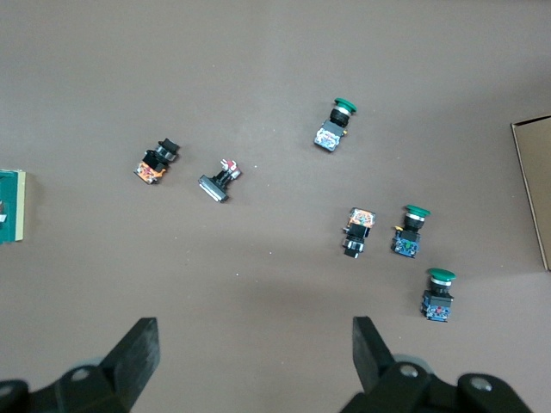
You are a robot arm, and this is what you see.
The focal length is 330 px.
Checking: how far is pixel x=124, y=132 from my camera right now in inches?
22.1 inches
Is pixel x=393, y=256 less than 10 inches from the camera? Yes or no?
no
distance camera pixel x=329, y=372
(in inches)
22.2 inches
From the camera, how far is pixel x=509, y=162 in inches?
20.7 inches
